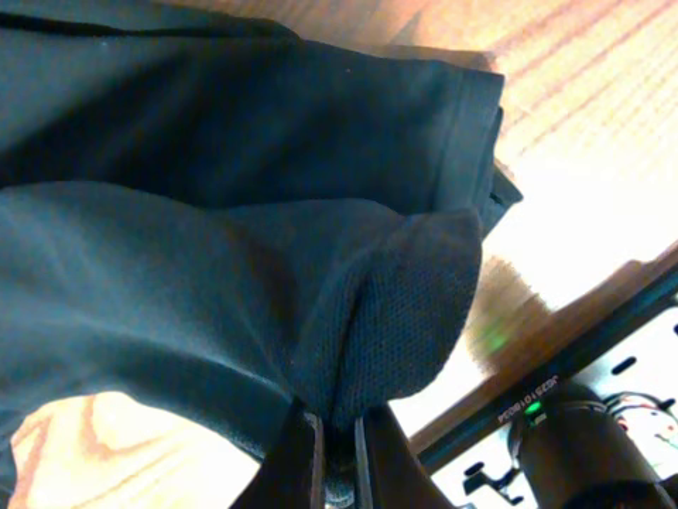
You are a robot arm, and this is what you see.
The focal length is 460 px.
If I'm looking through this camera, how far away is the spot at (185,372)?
I'd estimate 287 mm.
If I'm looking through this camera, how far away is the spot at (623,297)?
I'd estimate 276 mm.
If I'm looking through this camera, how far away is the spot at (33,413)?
I'd estimate 323 mm.
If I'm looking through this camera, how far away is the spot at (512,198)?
I'd estimate 255 mm.
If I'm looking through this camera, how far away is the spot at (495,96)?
I'd estimate 231 mm.
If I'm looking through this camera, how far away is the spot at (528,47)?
I'd estimate 229 mm.
